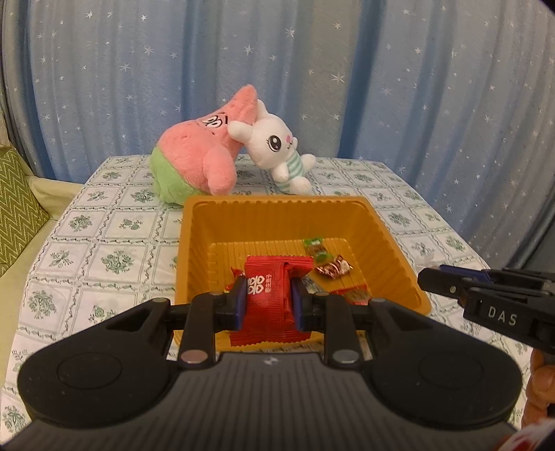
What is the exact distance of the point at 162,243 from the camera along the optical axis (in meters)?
0.362

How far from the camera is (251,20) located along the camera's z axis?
54.5 centimetres

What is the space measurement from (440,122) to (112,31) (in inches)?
43.42

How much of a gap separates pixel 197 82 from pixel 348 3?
0.502 meters

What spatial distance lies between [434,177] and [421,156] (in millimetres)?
91

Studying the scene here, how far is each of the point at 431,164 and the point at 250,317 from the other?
88.6 cm

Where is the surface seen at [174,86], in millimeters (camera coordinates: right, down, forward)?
(-296, -410, 684)

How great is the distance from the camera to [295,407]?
4.4 centimetres

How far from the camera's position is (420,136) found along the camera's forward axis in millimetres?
737

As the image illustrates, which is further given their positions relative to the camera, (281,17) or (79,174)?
(79,174)

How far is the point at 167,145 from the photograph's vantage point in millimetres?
387

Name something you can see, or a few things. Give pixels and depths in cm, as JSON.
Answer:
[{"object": "pink star plush", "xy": [198, 156], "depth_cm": 38.1}, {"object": "red snack packet", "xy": [270, 295], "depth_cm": 13.3}, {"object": "green-ended candy", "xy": [316, 248], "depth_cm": 36.6}, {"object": "orange tray", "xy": [194, 243], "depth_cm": 30.1}, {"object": "brown wrapped sweet", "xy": [333, 269], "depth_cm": 33.9}, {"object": "patterned tablecloth", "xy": [104, 243], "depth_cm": 33.9}]

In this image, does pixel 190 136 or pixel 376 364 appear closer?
pixel 376 364

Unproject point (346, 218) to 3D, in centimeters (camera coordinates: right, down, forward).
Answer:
(11.9, -0.2, 39.4)

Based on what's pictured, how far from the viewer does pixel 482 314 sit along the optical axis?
10.7cm

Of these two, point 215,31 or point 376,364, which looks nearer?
point 376,364

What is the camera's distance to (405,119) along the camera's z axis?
67.5cm

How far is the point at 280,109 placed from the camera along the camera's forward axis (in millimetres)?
720
